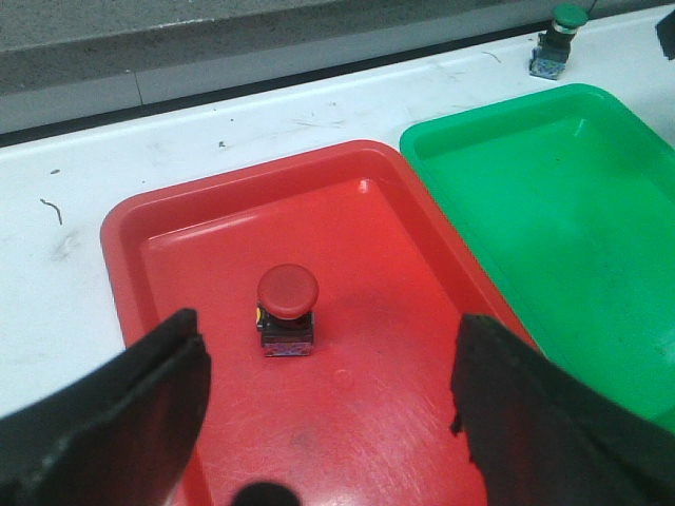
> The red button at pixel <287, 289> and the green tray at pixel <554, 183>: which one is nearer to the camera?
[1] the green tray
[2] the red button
[2] the red button
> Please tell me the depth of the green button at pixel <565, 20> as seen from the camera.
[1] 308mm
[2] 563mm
[2] 563mm
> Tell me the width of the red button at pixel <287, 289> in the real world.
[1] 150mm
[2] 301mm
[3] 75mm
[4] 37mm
[4] 37mm
